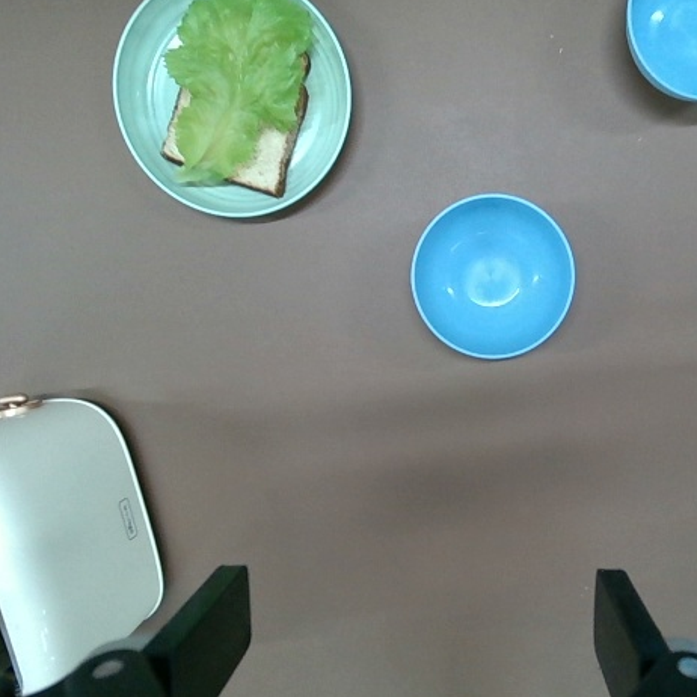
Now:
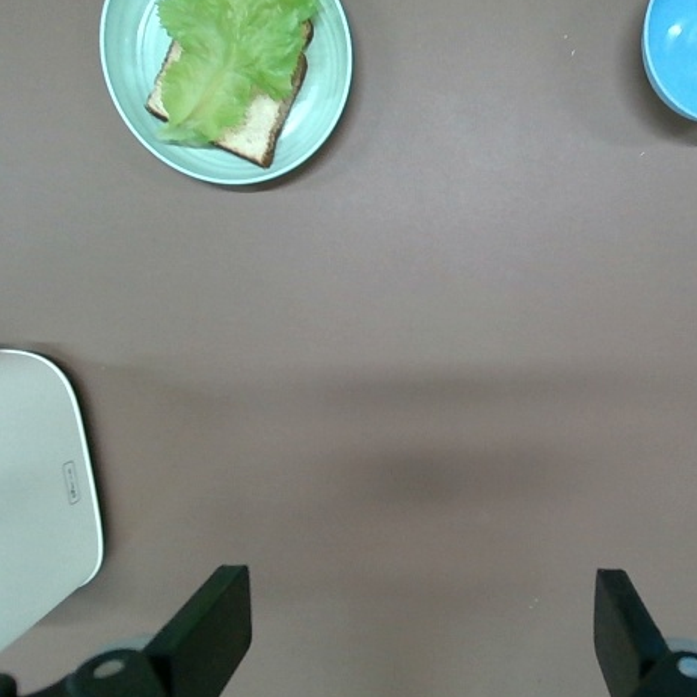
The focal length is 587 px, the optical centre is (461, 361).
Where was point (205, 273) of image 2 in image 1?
[233, 305]
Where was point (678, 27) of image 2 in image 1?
[660, 13]
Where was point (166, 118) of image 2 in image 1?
[182, 162]
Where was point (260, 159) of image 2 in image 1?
[273, 189]
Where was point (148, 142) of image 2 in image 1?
[167, 186]
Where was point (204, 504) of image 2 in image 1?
[254, 527]
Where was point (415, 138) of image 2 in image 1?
[418, 151]
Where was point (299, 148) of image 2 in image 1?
[309, 175]
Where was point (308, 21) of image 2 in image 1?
[305, 54]
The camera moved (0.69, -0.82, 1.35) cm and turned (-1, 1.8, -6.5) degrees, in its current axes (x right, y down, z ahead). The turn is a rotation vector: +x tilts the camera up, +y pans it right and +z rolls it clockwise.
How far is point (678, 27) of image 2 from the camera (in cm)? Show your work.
Same point in image 1: (660, 13)
Lens distortion: small
With the camera's turn undone = (660, 13) rotated by (1, -1.8, 6.5) degrees = (680, 27)
Parallax in x = 680 - 678 = 2 px, too small to triangulate
Depth ≈ 47.4 cm
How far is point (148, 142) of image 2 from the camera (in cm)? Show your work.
Same point in image 1: (167, 186)
Lens distortion: small
With the camera's turn undone = (167, 186) rotated by (1, -1.8, 6.5) degrees = (165, 138)
Parallax in x = 165 - 148 = 17 px
Pixels from centre = 165 - 461 = -296 px
Depth = (focal length * move right - pixels from centre * move ahead) / parallax = (587 * 0.69 - (-296) * 1.35) / 17 = (405.03 - (-399.6)) / 17 = 804.63 / 17 = 47.3 cm
